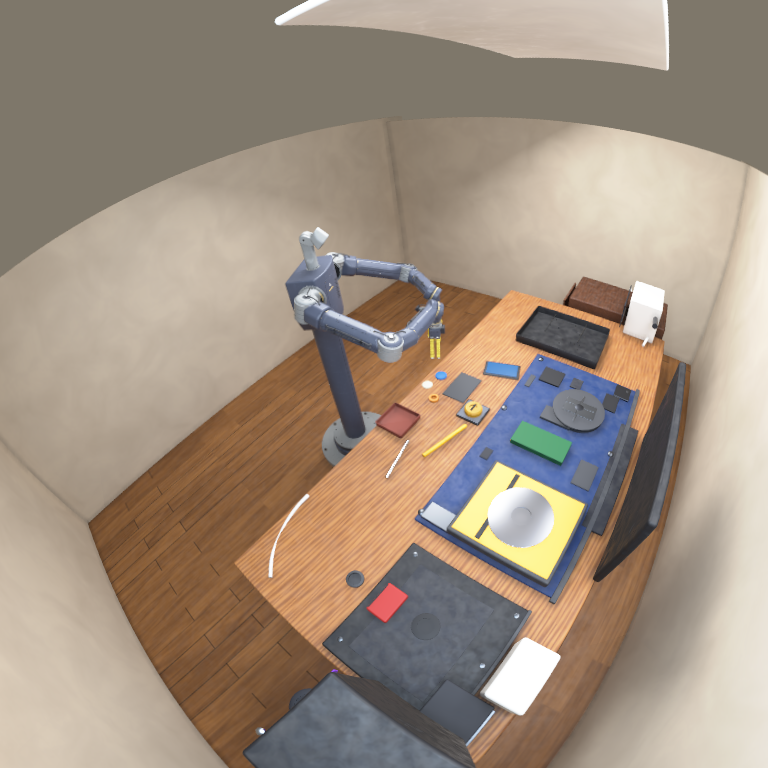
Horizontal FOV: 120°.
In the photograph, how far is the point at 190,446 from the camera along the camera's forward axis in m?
2.85

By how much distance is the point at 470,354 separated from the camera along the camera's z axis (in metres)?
2.09

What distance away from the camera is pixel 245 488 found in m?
2.46

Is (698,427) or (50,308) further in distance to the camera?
(698,427)

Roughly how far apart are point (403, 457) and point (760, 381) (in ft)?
5.74

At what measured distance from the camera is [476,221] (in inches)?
136.05

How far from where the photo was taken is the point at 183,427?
2.88m

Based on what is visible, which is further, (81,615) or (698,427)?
(698,427)

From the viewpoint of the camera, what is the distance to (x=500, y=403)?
1.78m

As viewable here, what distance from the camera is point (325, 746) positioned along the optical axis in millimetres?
430

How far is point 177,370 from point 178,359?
0.09 metres

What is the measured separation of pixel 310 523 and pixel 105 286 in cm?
211.9

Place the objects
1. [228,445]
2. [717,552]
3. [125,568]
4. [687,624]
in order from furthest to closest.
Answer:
[228,445]
[125,568]
[717,552]
[687,624]

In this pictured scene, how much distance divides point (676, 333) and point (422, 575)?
3172 millimetres

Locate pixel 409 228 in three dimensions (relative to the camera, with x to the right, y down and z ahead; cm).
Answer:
(30.2, -183.9, 407.9)

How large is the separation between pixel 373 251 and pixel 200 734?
177.16 inches

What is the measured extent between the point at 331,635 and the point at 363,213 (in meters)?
3.71

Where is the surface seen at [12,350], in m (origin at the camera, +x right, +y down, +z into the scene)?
(-2.452, -0.221, 1.531)

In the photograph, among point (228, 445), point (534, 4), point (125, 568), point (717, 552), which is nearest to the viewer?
point (534, 4)

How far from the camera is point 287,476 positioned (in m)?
2.51

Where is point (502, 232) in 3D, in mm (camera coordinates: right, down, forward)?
(1187, -1518, 3342)

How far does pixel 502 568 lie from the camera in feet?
3.82

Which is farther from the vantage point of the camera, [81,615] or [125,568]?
[125,568]
